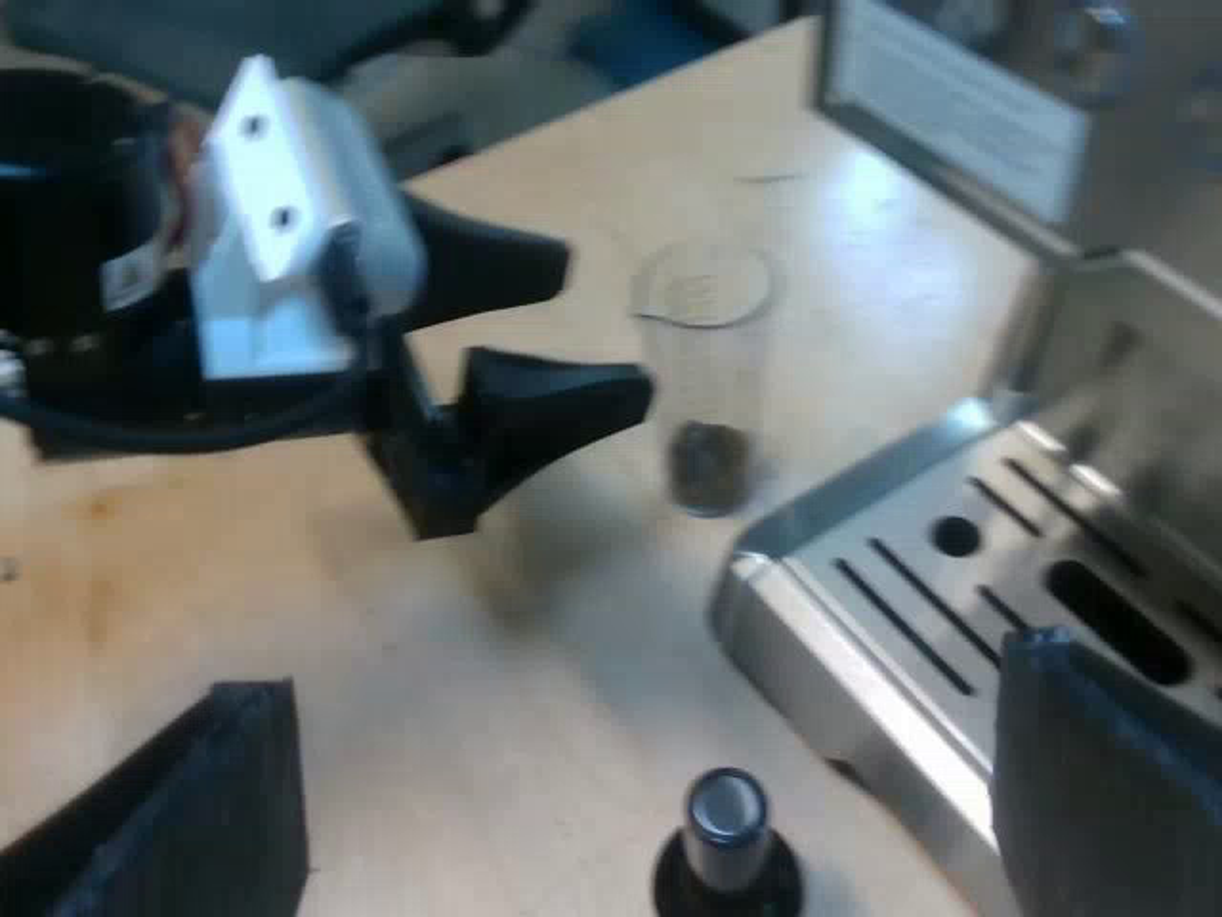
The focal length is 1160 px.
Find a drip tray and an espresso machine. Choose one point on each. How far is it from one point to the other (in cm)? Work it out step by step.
Drip tray: at (867, 606), depth ≈ 39.8 cm
Espresso machine: at (982, 616), depth ≈ 39.3 cm
Difference across the image ≈ 3.7 cm
Depth difference = 39.8 - 39.3 = 0.5 cm
Total distance = √(difference across the image² + depth difference²) = √(3.7² + 0.5²) = 3.7 cm
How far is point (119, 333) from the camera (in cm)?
32.8
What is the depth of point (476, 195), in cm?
66.4
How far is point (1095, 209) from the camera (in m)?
0.230
